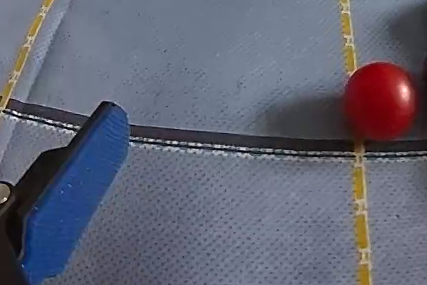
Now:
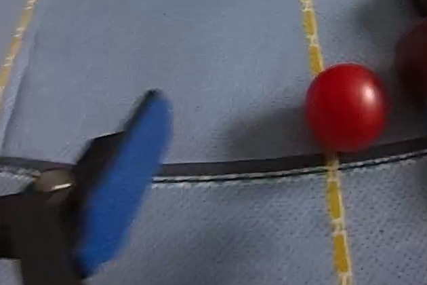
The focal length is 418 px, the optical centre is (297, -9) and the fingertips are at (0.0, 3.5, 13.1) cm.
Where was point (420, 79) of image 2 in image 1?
out of view
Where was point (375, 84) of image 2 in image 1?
[411, 85]
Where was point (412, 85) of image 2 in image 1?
out of view
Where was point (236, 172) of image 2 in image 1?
[272, 147]
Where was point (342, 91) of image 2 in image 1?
[382, 86]
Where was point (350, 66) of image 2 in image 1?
[389, 66]
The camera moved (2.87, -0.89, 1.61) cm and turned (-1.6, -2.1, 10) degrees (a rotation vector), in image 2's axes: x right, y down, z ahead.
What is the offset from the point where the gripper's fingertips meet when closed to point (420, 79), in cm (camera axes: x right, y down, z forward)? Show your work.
In image 1: out of view, so can't triangulate
Estimated depth ≈ 14.3 cm
Right of the camera ≈ 4.4 cm
Down from the camera ≈ 3.2 cm
From the fingertips = (right, down, depth) − fingertips = (4.4, 3.2, 14.3) − (0.0, 3.5, 13.1) = (4.4, -0.3, 1.2) cm
Between the fingers? maybe
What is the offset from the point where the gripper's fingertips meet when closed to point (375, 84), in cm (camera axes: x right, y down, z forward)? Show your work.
In image 1: (411, 85)
Lens distortion: small
With the camera's turn undone = (411, 85) rotated by (1.6, 2.1, -10) degrees = (441, 51)
Parallax in x = 441 − 375 = 66 px
Pixels from centre = 441 − 297 = 144 px
Depth = (focal length × move right − pixels from centre × move ahead) ÷ parallax = (418 × 2.87 − 144 × 1.61) ÷ 66 = (1199.66 − 231.84) ÷ 66 = 967.82 ÷ 66 = 14.7 cm
Right of the camera = (x − centre x) × depth ÷ focal length = (375 − 297) × 14.7 ÷ 418 = 2.7 cm
Down from the camera = (y − centre y) × depth ÷ focal length = (84 − (-9)) × 14.7 ÷ 418 = 3.3 cm
From the fingertips = (right, down, depth) − fingertips = (2.7, 3.3, 14.7) − (0.0, 3.5, 13.1) = (2.7, -0.2, 1.6) cm
Between the fingers? no
